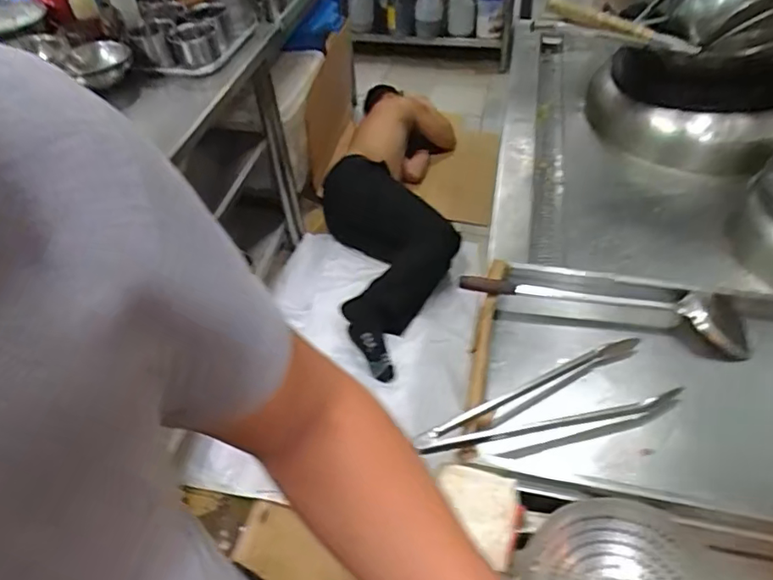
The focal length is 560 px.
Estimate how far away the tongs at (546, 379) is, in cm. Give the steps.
Endpoints: (417, 452), (680, 387)
Real size ≈ 37.7 cm
Apparent size = sqrt((680 - 417)^2 + (452 - 387)^2) = 271 px
Distance = focal length * real size / apparent size = 560 * 37.7 / 271 = 77.9 cm
